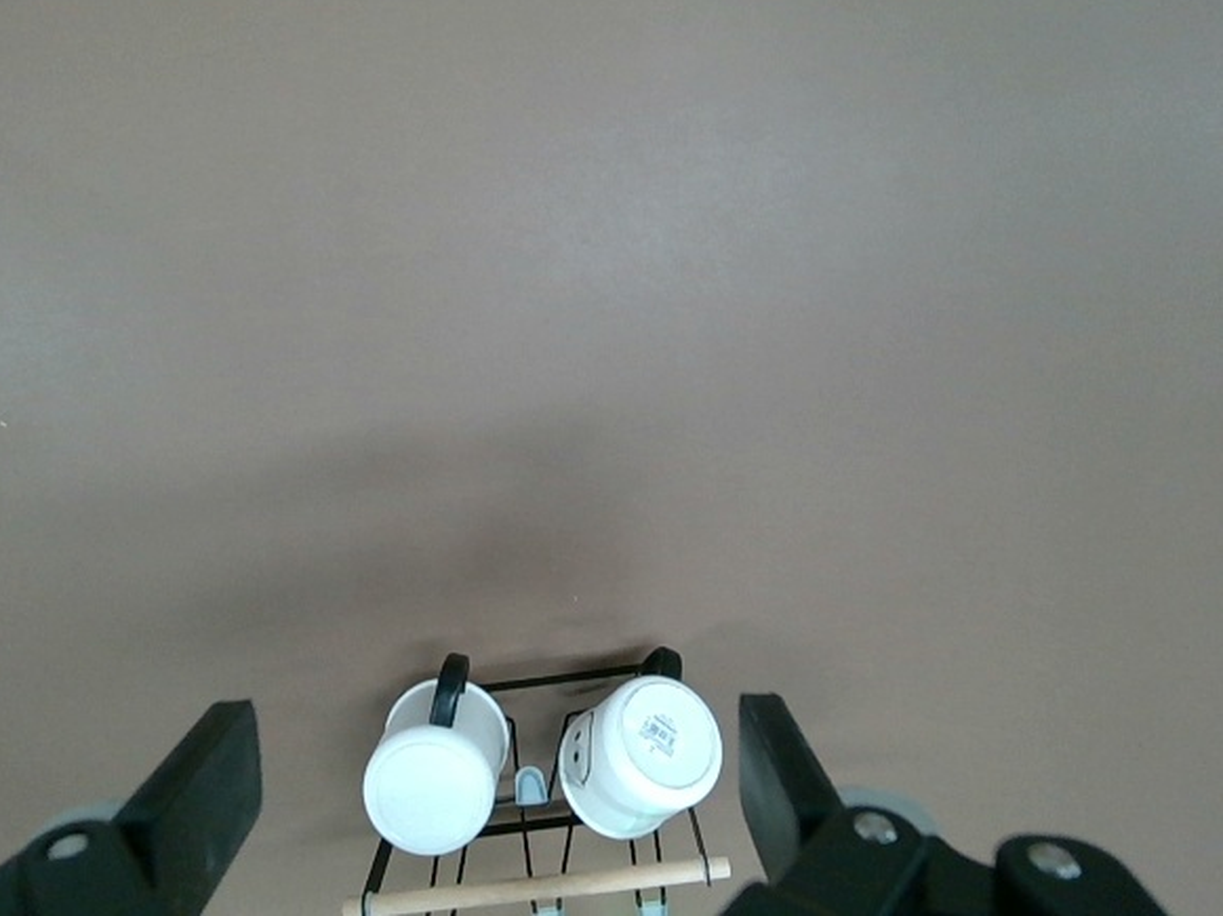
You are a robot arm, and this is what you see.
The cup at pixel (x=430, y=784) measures 8.3 cm across.
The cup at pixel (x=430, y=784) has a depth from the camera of 52.3 cm.
